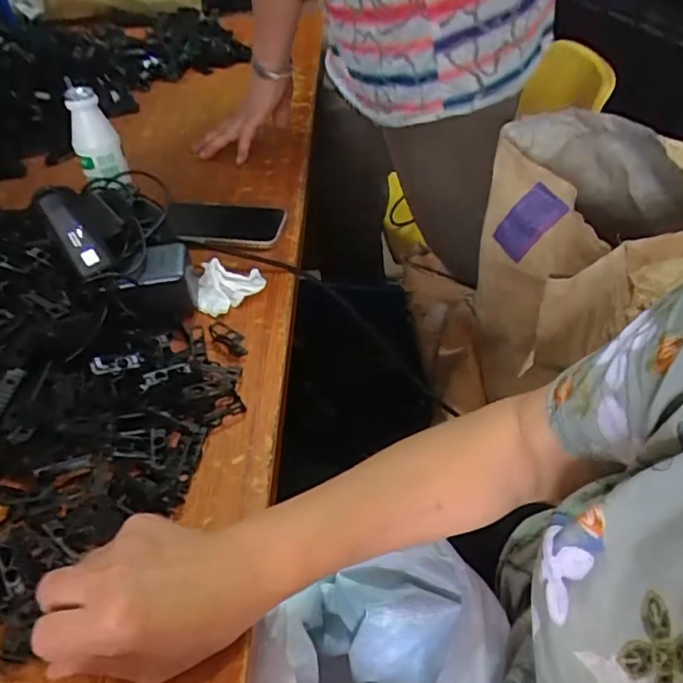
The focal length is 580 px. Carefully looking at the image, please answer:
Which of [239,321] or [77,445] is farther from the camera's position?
[239,321]

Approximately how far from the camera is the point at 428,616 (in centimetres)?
44.4

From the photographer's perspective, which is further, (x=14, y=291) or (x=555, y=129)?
(x=555, y=129)

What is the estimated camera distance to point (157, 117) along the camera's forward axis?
2.968ft

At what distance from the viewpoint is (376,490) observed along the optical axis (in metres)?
0.376

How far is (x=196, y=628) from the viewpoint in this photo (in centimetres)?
31.2

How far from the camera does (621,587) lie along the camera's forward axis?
9.94 inches

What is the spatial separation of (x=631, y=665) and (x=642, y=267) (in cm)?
46.2

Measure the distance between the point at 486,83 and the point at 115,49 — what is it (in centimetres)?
67.2

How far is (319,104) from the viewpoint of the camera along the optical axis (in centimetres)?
100.0

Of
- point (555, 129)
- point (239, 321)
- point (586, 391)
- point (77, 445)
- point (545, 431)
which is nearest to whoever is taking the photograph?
point (586, 391)

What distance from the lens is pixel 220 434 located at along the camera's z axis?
0.456 meters

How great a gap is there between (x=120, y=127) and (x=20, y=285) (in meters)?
0.458

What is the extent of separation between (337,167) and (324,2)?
31.4cm

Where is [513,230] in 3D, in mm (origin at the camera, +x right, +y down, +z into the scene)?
(217, -140, 727)

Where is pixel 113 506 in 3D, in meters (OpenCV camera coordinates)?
(-0.157, 0.114, 0.397)

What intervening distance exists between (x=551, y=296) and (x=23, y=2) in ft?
4.060

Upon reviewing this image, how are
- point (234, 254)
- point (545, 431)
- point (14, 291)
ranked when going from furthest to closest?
point (234, 254)
point (14, 291)
point (545, 431)

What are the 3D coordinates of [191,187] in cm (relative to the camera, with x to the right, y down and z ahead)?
(-20.8, -21.4, 80.0)

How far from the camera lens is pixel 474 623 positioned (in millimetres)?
421

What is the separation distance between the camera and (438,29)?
0.705 m

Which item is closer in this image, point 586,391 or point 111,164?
point 586,391

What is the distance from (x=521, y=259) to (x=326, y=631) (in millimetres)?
495
